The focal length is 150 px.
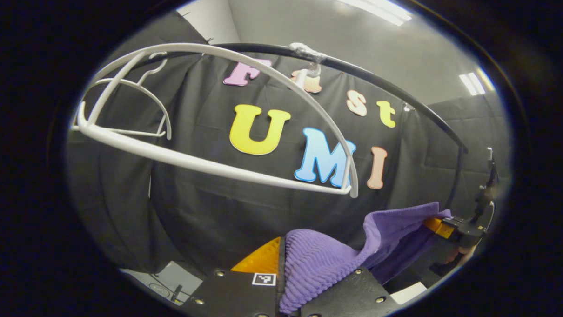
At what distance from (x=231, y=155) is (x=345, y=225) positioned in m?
0.78

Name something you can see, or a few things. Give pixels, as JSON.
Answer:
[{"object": "purple garment", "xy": [322, 261]}]

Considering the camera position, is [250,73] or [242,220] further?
[250,73]

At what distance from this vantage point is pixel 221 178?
2.313 feet

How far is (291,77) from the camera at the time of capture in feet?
2.85

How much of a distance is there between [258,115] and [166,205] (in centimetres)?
85.8

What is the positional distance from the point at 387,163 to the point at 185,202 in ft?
4.19

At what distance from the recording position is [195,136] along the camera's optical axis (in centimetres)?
76.2

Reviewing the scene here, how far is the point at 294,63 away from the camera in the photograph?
88.2 centimetres

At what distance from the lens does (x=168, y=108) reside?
74.7 cm

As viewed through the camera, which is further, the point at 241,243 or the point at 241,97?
the point at 241,97

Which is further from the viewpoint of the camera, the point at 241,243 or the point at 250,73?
the point at 250,73

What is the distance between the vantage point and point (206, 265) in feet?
2.22

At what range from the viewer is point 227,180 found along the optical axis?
706 millimetres

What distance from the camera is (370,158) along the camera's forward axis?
2.603 ft

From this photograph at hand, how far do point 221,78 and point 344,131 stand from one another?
880 millimetres

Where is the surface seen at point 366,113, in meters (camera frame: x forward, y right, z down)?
(0.863, 0.582, -0.357)

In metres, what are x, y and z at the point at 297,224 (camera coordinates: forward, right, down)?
(0.698, 0.080, 0.388)
